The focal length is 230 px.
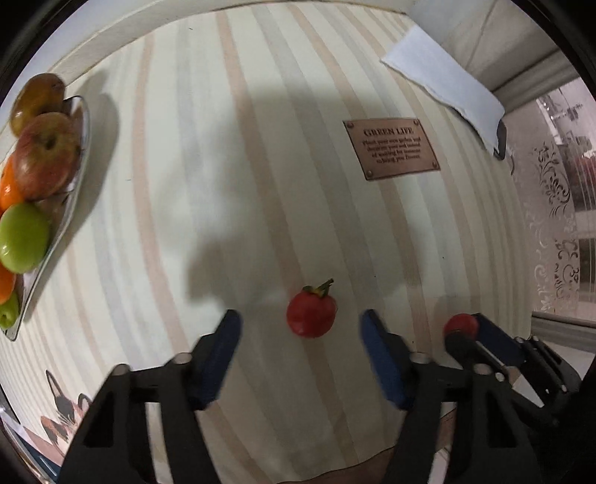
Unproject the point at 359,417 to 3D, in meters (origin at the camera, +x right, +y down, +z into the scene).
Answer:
(0.044, 0.120, 0.130)

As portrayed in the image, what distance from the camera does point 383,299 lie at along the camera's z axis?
0.438 ft

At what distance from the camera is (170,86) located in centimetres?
12.4

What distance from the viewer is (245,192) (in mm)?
128

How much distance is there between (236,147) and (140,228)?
80mm

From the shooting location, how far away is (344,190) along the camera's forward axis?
13.3 centimetres

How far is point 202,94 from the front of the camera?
0.13m

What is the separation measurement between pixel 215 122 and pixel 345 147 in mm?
88

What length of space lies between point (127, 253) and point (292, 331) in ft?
0.39

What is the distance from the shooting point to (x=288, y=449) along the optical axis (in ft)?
0.41

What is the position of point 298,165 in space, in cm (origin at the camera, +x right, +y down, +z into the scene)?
(-0.1, -5.2, 13.1)

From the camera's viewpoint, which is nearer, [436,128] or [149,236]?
[149,236]

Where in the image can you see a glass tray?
(76, 178)

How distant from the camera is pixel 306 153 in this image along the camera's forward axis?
0.13 meters

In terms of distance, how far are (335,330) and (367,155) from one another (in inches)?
4.42

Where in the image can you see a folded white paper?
(443, 79)

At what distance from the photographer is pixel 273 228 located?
5.06 inches

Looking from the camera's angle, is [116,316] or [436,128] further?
[436,128]

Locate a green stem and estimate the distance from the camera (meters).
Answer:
(324, 287), 0.128 meters
